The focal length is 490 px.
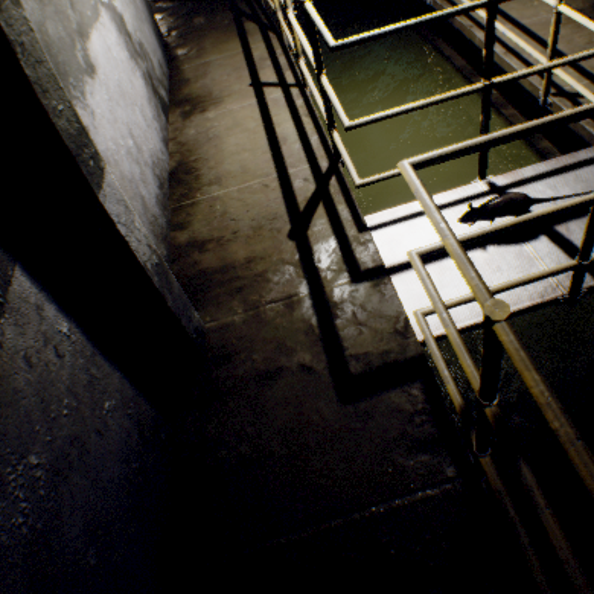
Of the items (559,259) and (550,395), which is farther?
(559,259)

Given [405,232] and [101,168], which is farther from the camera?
[405,232]

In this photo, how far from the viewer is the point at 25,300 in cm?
170

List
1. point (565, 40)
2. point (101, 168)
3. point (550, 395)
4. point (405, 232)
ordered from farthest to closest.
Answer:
1. point (565, 40)
2. point (405, 232)
3. point (101, 168)
4. point (550, 395)

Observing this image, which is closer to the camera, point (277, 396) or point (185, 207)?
point (277, 396)

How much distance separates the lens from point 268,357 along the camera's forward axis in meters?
2.85

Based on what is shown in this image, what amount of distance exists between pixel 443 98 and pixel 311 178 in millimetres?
1258

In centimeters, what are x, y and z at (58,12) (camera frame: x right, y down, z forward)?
(-130, -155, 255)

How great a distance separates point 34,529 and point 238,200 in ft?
8.70

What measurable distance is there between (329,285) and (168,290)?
3.26ft

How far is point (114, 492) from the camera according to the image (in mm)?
2007

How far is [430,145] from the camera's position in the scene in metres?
5.14

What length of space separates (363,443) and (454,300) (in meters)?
0.83

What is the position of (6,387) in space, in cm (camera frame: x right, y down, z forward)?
(-84, 25, 152)

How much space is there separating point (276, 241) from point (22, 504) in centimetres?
222

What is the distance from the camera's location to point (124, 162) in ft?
10.1

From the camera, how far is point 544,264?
2.79 metres

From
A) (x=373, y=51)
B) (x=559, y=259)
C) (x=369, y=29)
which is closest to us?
(x=559, y=259)

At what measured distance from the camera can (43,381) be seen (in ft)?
5.60

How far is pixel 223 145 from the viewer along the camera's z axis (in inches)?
168

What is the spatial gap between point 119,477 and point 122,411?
27 centimetres

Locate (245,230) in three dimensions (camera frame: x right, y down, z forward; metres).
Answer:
(-0.36, -0.49, 3.52)

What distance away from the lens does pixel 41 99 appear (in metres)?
1.61
